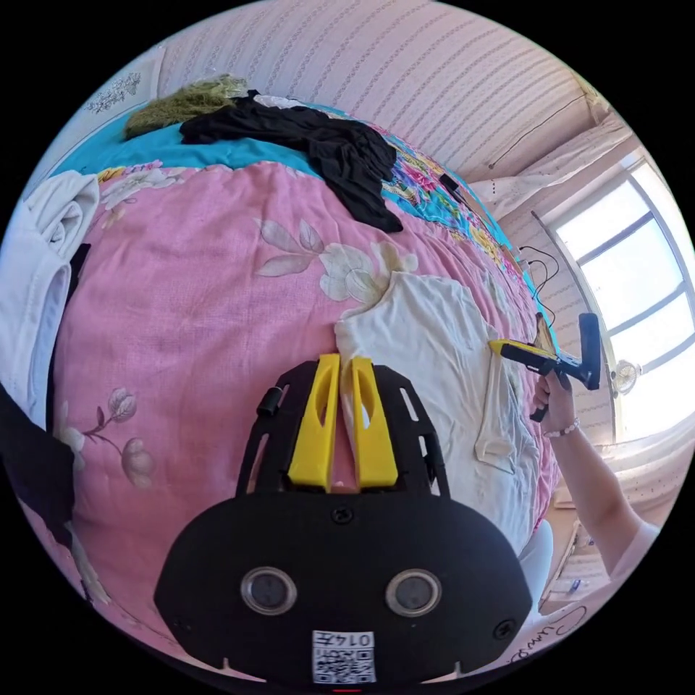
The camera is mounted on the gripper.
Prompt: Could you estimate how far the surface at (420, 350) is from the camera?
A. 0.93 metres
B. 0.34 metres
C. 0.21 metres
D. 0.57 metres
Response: C. 0.21 metres

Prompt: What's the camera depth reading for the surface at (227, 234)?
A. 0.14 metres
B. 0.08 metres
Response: A. 0.14 metres

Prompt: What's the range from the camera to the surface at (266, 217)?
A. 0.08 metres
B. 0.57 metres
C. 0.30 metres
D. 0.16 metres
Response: D. 0.16 metres

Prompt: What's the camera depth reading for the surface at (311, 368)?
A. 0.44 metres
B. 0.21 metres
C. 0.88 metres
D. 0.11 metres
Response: D. 0.11 metres

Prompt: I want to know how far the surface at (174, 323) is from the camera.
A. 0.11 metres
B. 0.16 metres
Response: A. 0.11 metres

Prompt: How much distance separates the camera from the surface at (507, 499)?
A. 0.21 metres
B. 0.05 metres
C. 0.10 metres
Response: A. 0.21 metres

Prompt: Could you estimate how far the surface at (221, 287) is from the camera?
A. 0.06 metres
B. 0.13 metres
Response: B. 0.13 metres

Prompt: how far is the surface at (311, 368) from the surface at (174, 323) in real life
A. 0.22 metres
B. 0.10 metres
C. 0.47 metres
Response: B. 0.10 metres

